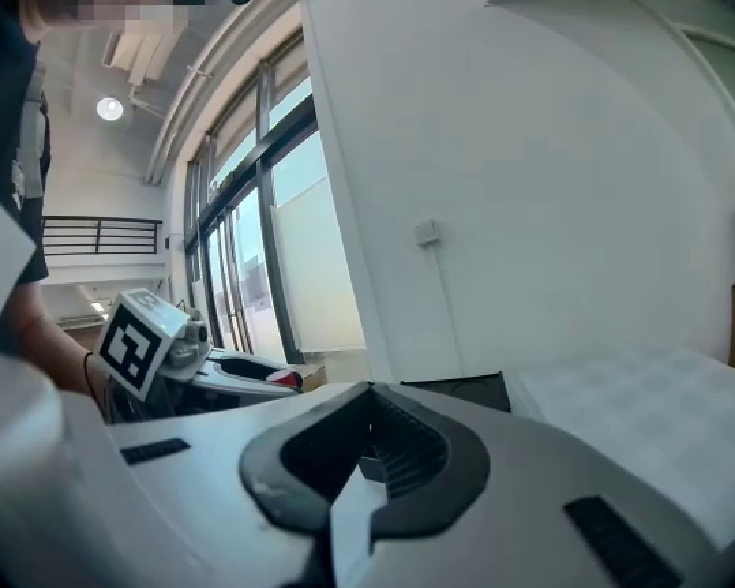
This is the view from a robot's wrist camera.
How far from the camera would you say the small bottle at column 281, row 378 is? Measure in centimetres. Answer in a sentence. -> In this image, the depth of the small bottle at column 281, row 378 is roughly 20.3 cm.
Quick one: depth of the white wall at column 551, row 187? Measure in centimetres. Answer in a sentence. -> The z-distance from the camera to the white wall at column 551, row 187 is 51.5 cm.
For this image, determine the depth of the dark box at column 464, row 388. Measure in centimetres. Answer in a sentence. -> The camera sees the dark box at column 464, row 388 at a depth of 40.9 cm.
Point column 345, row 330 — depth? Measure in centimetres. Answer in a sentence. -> From where the picture was taken, point column 345, row 330 is about 141.9 cm away.
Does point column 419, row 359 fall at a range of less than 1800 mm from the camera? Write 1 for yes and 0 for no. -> 1
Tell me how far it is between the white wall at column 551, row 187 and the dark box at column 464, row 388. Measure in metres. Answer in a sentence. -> The white wall at column 551, row 187 and the dark box at column 464, row 388 are 0.728 m apart.
